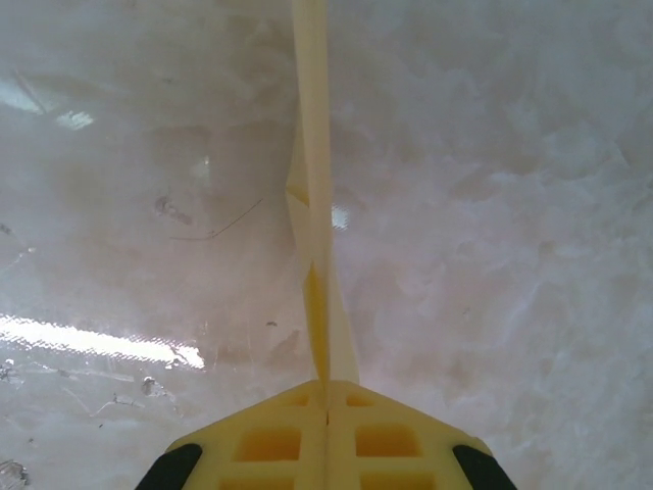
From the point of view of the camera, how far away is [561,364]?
0.841 feet

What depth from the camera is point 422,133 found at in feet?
0.56

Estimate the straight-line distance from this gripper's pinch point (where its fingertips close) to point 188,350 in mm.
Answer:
86

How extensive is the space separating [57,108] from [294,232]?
0.288 ft

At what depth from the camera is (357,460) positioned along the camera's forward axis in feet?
0.20

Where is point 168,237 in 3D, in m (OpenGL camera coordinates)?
(-0.057, 0.004, -0.144)

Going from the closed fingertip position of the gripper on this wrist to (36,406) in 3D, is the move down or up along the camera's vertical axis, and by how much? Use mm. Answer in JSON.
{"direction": "down", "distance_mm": 21}

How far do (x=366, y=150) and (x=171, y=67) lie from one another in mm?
77

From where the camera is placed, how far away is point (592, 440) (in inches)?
11.71

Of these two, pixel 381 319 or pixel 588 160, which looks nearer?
pixel 381 319

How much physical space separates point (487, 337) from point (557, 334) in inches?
2.31

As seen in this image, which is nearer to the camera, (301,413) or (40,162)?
(301,413)

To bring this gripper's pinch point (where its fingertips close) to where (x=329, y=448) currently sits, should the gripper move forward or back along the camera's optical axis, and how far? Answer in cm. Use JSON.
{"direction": "back", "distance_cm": 3.1}

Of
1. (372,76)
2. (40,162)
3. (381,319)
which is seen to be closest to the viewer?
(40,162)

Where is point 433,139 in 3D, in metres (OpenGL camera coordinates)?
(0.046, 0.048, -0.174)

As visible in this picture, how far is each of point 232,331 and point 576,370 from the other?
0.23 metres

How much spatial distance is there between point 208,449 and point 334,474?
2.0cm

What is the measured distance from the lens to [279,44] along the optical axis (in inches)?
5.50

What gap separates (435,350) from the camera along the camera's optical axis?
209 millimetres

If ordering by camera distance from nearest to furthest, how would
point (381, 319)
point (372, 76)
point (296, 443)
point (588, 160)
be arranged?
point (296, 443) → point (372, 76) → point (381, 319) → point (588, 160)

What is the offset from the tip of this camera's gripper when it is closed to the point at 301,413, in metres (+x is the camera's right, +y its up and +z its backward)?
(-0.005, 0.005, 0.020)

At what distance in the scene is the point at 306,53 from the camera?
0.474 ft

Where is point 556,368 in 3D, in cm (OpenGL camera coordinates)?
(14.7, -7.6, -25.5)

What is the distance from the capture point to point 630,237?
24.7 cm

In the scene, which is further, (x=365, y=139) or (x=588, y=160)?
(x=588, y=160)

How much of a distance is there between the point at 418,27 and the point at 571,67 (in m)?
0.09

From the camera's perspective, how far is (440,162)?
0.586 ft
